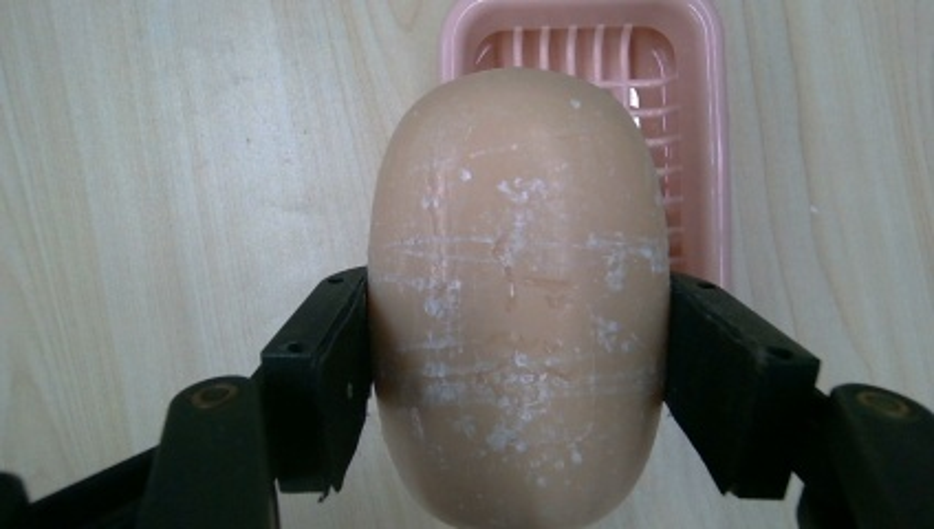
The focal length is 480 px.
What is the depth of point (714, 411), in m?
0.073
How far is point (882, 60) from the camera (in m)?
0.169
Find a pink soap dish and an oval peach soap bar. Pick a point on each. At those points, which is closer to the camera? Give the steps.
Pink soap dish: pixel (639, 47), depth: about 14.6 cm
Oval peach soap bar: pixel (520, 243), depth: about 7.1 cm
Compare the depths: 7.1 < 14.6
Closer: oval peach soap bar
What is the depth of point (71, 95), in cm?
17.8
